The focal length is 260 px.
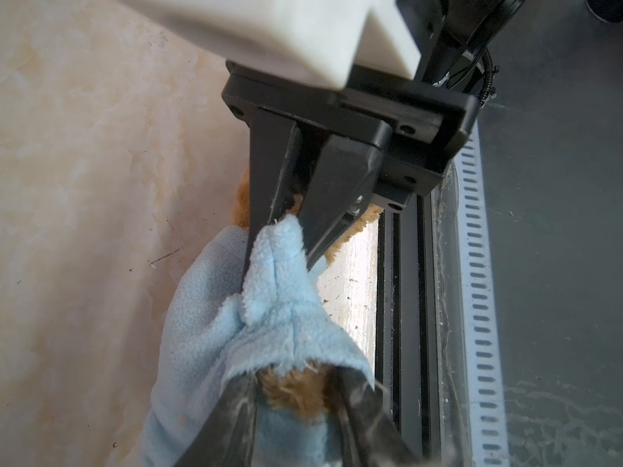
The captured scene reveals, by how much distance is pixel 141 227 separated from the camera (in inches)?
10.25

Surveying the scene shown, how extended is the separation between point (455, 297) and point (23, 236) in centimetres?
45.0

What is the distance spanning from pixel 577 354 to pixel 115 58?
618 mm

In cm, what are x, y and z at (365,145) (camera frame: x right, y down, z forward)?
(1.9, -2.9, 9.2)

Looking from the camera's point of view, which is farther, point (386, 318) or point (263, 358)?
point (386, 318)

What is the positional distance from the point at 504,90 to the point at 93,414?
592 millimetres

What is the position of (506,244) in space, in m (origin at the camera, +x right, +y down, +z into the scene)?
(0.227, 0.012, 0.324)

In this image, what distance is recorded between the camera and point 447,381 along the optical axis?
0.279 metres

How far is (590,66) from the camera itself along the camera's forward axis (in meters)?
0.419

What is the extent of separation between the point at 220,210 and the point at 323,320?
22.0 cm

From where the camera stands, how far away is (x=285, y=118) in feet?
0.318

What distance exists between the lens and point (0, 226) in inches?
9.35

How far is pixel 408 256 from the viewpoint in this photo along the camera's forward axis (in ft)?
1.000

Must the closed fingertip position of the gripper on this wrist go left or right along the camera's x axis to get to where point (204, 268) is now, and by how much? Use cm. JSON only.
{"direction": "left", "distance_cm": 4.5}

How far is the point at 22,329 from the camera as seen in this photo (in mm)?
224

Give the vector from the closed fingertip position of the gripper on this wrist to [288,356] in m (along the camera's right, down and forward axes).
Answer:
(0.000, -0.012, -0.016)

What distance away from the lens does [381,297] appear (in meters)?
0.292

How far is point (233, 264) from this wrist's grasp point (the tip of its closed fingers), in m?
0.053

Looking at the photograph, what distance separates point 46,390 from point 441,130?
0.346m

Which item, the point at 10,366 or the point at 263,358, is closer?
the point at 263,358

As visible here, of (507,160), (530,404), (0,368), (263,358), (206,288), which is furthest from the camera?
(507,160)

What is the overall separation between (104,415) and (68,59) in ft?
1.206

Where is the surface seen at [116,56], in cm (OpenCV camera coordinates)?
(-24.1, -20.4, 29.7)

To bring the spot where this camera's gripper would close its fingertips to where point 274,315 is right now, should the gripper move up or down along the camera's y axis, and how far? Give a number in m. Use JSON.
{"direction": "up", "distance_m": 0.021}

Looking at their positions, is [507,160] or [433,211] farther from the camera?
[507,160]

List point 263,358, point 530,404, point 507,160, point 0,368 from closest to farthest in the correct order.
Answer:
point 263,358 < point 0,368 < point 530,404 < point 507,160

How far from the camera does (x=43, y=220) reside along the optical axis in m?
0.245
